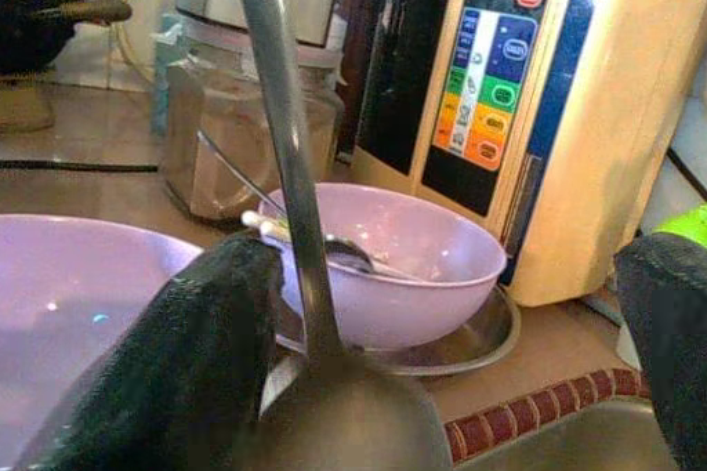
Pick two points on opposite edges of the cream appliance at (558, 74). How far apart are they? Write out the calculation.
Real span ~ 18.3 cm
Edges: (440, 29), (677, 120)
Span in pixels = sqrt((677 - 440)**2 + (120 - 29)**2) = 254 px
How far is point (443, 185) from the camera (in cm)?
39.8
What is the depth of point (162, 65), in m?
0.59
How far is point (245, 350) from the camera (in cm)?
7.8
